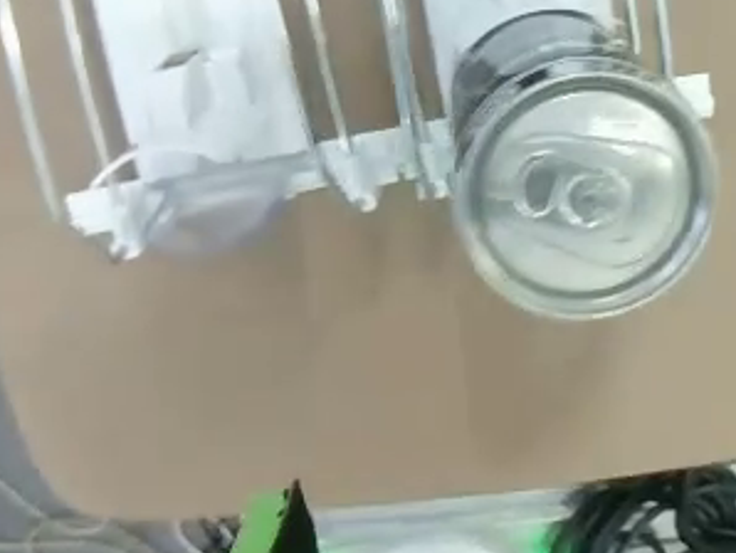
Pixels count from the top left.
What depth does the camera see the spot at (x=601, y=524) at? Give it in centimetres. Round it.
52 cm.

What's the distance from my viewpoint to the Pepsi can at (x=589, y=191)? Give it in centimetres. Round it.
18 cm.

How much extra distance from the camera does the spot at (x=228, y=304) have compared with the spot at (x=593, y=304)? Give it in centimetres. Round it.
17 cm.

